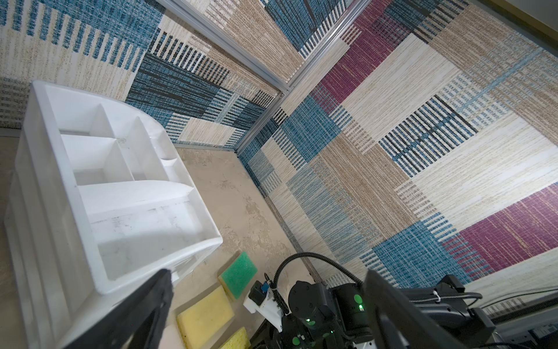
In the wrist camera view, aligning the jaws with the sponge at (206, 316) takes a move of 13.6 centimetres left and 36.5 centimetres down.
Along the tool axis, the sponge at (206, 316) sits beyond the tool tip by 17.8 centimetres.
